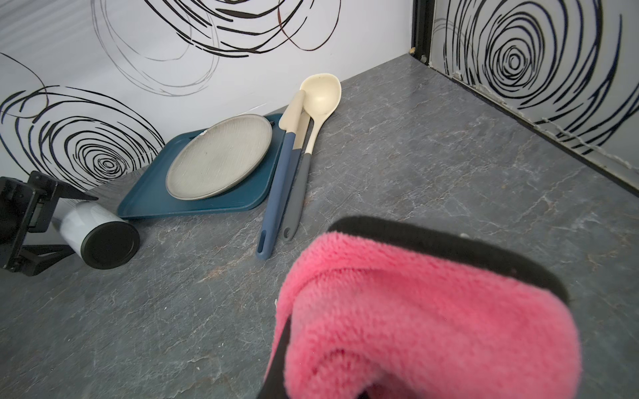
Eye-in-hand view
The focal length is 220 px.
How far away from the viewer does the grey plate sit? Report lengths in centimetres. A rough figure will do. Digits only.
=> 41
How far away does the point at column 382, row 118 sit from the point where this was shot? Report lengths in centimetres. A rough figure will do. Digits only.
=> 36
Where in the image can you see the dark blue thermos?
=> dark blue thermos not visible
